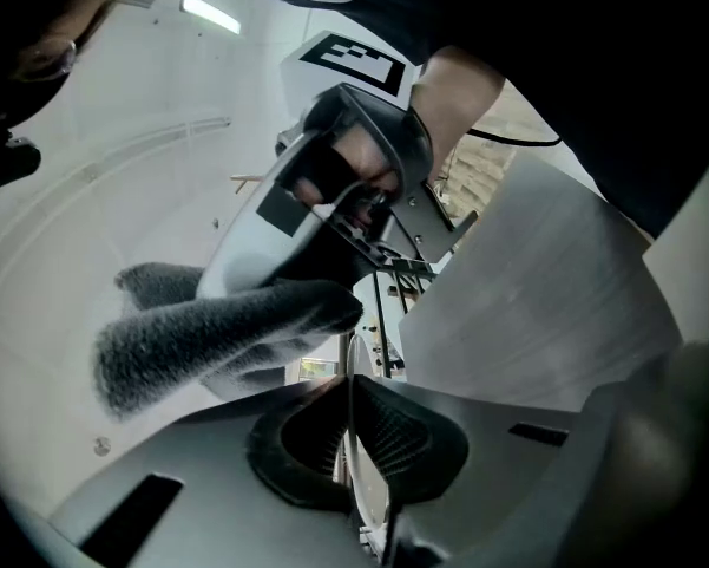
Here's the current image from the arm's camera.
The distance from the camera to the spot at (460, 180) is 1484 mm.
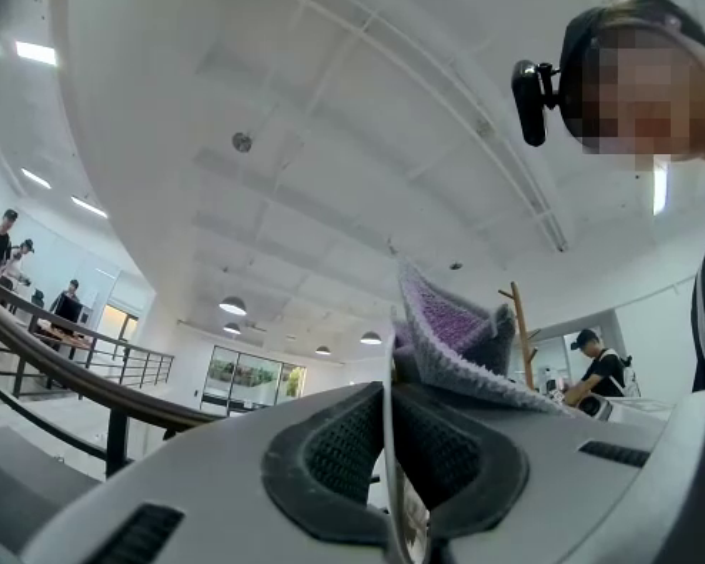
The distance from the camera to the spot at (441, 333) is 95 mm.
